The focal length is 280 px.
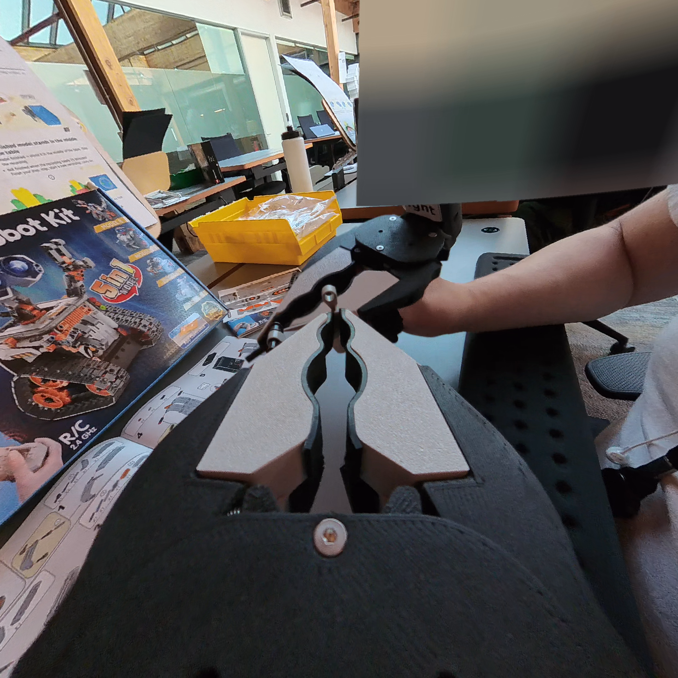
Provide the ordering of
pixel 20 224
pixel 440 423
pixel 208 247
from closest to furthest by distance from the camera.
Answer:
pixel 440 423 → pixel 20 224 → pixel 208 247

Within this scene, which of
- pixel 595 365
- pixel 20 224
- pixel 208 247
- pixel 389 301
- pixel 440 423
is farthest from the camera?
pixel 208 247

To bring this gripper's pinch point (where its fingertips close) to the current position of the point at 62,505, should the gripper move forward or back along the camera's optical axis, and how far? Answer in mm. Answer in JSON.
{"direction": "forward", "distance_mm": 95}

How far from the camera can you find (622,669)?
4.0 centimetres

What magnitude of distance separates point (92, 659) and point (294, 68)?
1.591 metres

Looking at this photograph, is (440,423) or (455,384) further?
(455,384)

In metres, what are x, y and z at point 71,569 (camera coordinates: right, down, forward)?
(-0.200, 0.172, 0.212)

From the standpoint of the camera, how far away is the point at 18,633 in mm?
191

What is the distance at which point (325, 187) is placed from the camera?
1.176 m

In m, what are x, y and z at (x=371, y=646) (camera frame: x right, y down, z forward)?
(0.004, 0.042, 0.039)

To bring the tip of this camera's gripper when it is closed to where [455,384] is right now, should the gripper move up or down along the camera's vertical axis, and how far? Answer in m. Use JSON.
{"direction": "down", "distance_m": 0.063}

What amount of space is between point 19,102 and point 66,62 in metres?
4.471

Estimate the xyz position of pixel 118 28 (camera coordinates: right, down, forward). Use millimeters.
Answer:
(-2710, -3815, 3490)

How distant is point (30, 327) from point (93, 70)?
336.7cm

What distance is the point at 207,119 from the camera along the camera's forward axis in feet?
15.394

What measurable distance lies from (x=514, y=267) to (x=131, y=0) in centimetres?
570.8

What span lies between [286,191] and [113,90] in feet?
5.270

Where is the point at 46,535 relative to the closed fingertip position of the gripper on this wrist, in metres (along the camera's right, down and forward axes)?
(-0.240, 0.176, 0.081)

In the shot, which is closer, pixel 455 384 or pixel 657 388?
pixel 657 388

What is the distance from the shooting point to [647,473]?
182 millimetres

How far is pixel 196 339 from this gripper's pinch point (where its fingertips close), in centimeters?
29.9

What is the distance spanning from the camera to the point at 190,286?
0.404 m

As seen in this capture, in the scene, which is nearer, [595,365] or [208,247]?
[595,365]

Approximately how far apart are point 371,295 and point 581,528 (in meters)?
0.192

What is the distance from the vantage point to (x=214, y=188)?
2.021 meters

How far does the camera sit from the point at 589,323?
3.945 feet

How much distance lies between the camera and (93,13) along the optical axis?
7.044 ft
